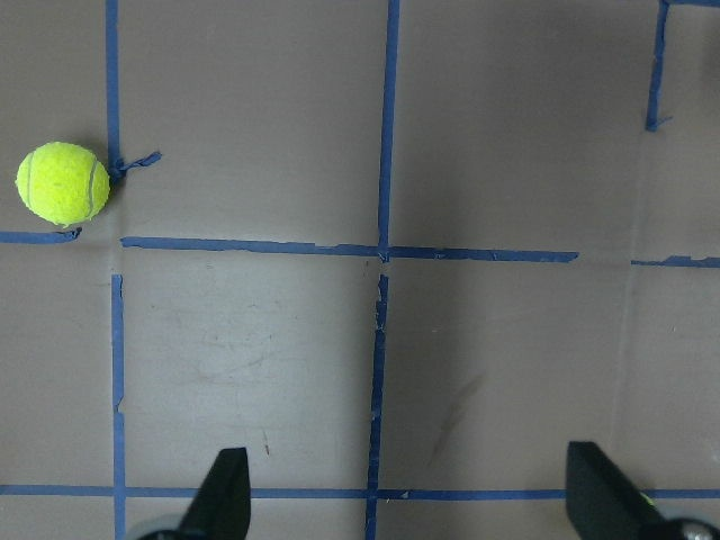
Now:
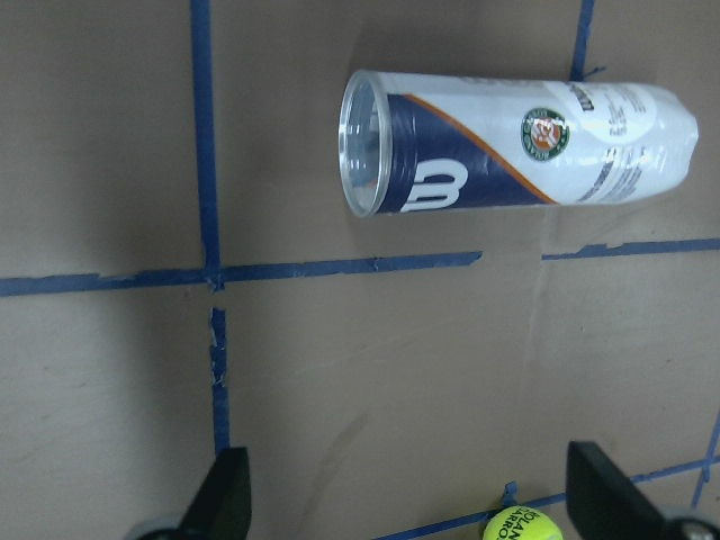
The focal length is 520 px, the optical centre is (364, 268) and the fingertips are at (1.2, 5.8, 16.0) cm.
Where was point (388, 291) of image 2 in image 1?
[504, 276]
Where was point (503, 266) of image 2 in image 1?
[597, 266]
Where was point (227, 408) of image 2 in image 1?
[384, 350]
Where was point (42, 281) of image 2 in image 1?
[283, 245]
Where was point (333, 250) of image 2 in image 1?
[464, 241]
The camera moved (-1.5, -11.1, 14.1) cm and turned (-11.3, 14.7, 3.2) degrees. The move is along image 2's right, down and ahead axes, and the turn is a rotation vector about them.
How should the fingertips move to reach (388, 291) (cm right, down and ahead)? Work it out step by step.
Same point in image 1: (504, 276)
Lens distortion: small
With the camera's turn undone = (504, 276) rotated by (11.3, -14.7, -3.2) degrees = (366, 169)
Disparity in y = 169 − 291 = -122 px
Pixels from centre = 169 − 268 = -99 px
Depth = (focal length × move down − pixels from centre × move ahead) ÷ disparity = (520 × (-11.1) − (-99) × 14.1) ÷ (-122) = (-5772 − (-1395.9)) ÷ (-122) = -4376.1 ÷ (-122) = 35.9 cm
Right of the camera = (x − centre x) × depth ÷ focal length = (388 − 364) × 35.9 ÷ 520 = 1.7 cm
Down from the camera = (y − centre y) × depth ÷ focal length = (291 − 268) × 35.9 ÷ 520 = 1.6 cm
Offset = (right, down, depth) − fingertips = (1.7, 1.6, 35.9) − (1.2, 5.8, 16.0) = (0.5, -4.2, 19.9) cm
Between the fingers? no
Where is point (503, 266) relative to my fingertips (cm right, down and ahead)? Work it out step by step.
Same point in image 1: (597, 266)
Lens distortion: small
With the camera's turn undone = (597, 266) rotated by (11.3, -14.7, -3.2) degrees = (450, 157)
Disparity in y = 157 − 266 = -109 px
Pixels from centre = 157 − 268 = -111 px
Depth = (focal length × move down − pixels from centre × move ahead) ÷ disparity = (520 × (-11.1) − (-111) × 14.1) ÷ (-109) = (-5772 − (-1565.1)) ÷ (-109) = -4206.9 ÷ (-109) = 38.6 cm
Right of the camera = (x − centre x) × depth ÷ focal length = (503 − 364) × 38.6 ÷ 520 = 10.3 cm
Down from the camera = (y − centre y) × depth ÷ focal length = (266 − 268) × 38.6 ÷ 520 = -0.1 cm
Offset = (right, down, depth) − fingertips = (10.3, -0.1, 38.6) − (1.2, 5.8, 16.0) = (9.1, -5.9, 22.6) cm
Between the fingers? no
